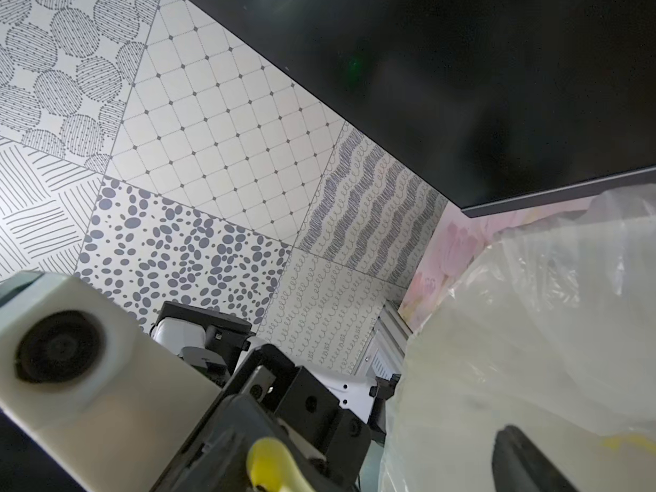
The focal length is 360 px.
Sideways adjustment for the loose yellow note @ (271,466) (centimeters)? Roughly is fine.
left: 3
